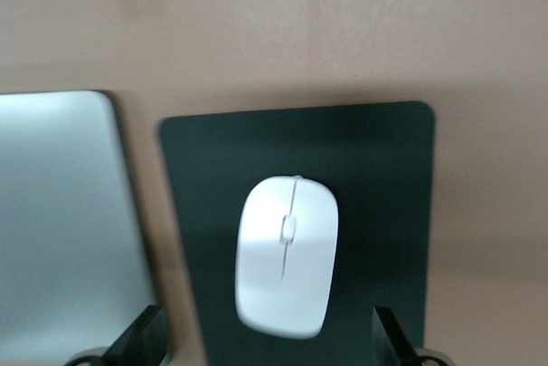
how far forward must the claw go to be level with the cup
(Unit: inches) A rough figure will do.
Not found.
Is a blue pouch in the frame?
Nope.
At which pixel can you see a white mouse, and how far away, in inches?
column 288, row 255, 9 inches
